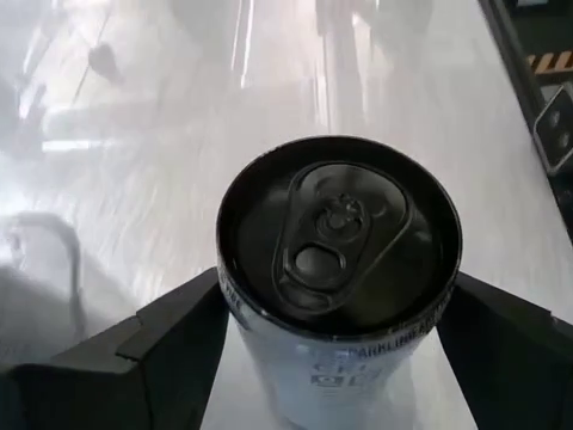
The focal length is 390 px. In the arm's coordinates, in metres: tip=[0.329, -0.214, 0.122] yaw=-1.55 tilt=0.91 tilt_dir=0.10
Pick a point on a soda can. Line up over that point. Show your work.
Soda can: at (337, 256)
Going straight down, the gripper lands at: (336, 285)
Error right in the image ≈ 0.001 m
Error up in the image ≈ -0.006 m (measured parallel to the ground, though from here the point appears above the landing spot)
Image right, in the arm's axes = (cos(yaw), sin(yaw)) = (cos(-1.55), sin(-1.55)) = (0.021, -1.000)
Image up, in the arm's axes = (-sin(yaw), cos(yaw)) = (1.000, 0.021)
Move = error right · image right + error up · image up = 0.001 · (0.021, -1.000) + (-0.006) · (1.000, 0.021) = (-0.006, -0.001) m
Target = tip + move = (0.329, -0.214) + (-0.006, -0.001) = (0.323, -0.215) m
Length of the move = √((-0.006)² + (-0.001)²) = 0.006 m
Lined up before moving (within 0.02 m)? 0.006 < 0.02, so yes
